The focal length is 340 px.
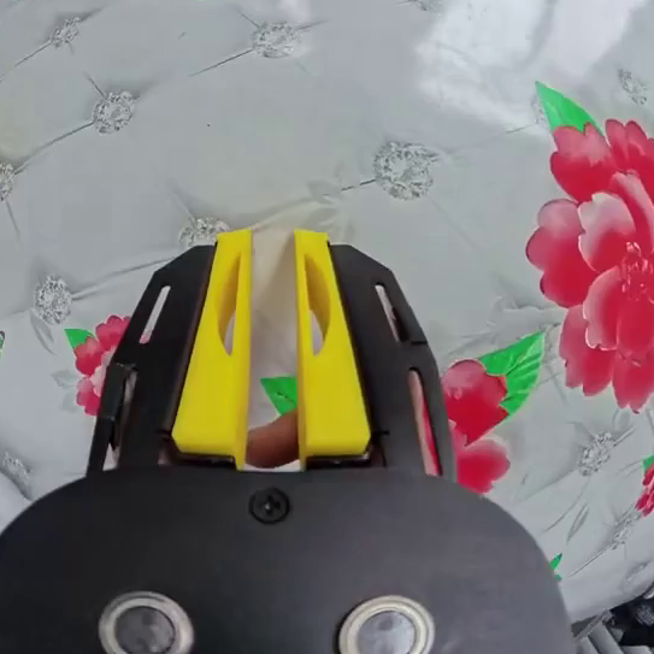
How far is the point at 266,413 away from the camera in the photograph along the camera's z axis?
0.18m

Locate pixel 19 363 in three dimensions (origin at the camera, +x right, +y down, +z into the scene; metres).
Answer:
(-0.201, 0.038, 0.168)

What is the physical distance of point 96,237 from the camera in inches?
6.50

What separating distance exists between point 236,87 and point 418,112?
10.9 centimetres

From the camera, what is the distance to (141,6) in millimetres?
145

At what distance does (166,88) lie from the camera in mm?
156

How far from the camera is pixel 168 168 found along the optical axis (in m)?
0.16

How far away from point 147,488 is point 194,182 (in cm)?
16.4

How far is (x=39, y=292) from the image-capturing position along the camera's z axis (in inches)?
6.49

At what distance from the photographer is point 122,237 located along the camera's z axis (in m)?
0.17

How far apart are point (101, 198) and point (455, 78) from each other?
9.17 inches

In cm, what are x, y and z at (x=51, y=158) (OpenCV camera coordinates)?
(-18.5, -10.6, 15.5)

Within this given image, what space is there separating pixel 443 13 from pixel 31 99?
317mm

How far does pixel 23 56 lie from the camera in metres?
0.14

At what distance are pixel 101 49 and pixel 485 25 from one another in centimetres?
28.1

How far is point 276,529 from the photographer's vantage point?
0.162ft

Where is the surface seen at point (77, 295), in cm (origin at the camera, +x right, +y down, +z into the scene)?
(-15.0, -1.2, 16.8)
